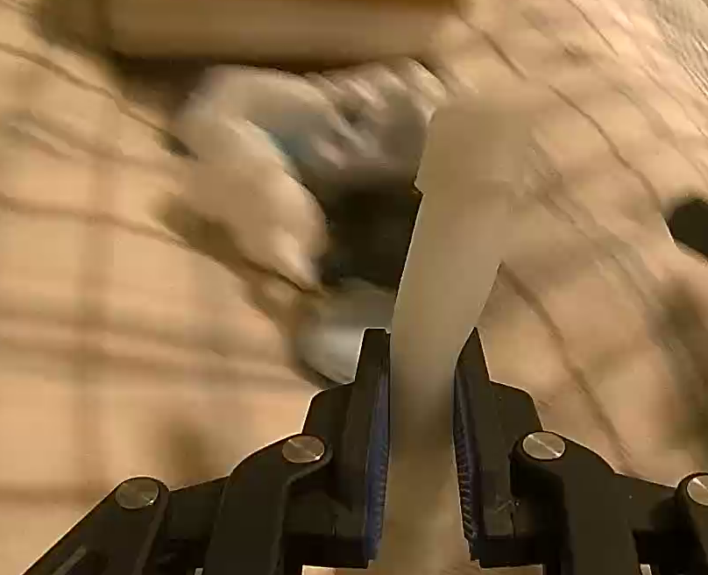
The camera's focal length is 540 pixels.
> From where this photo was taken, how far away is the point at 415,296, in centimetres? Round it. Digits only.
11
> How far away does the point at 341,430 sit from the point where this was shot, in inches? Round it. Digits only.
3
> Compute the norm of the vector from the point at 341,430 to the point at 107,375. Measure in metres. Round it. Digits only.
0.10
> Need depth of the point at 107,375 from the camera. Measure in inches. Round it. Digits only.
6
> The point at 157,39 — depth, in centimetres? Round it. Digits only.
27
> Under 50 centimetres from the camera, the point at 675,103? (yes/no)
yes
